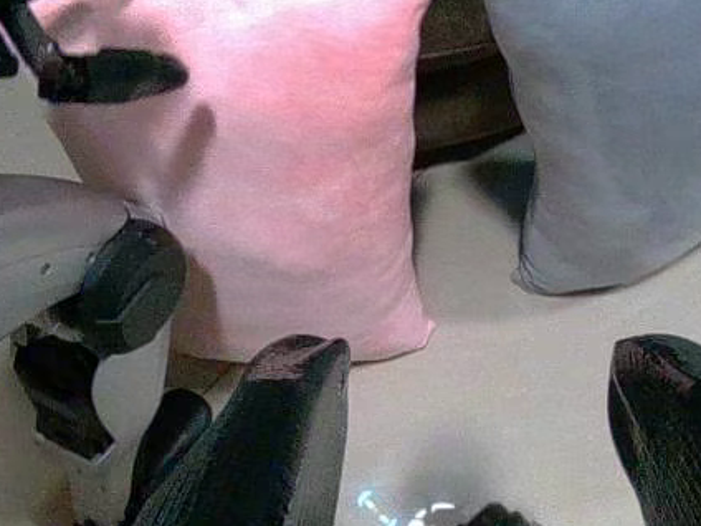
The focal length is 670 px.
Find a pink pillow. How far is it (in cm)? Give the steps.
Position in the image: (275, 162)
Edges: (76, 166), (410, 159)
Size in pixels = sqrt((410 - 76)^2 + (166 - 159)^2) = 334 px
True size ≈ 21.1 cm
Depth = focal length * true size / size in pixels = 670 * 21.1 / 334 = 42.3 cm
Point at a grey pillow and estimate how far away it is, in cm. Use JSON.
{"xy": [665, 35], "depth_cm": 39.3}
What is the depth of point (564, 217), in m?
0.563
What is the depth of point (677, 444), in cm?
7.9
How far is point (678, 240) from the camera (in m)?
0.581
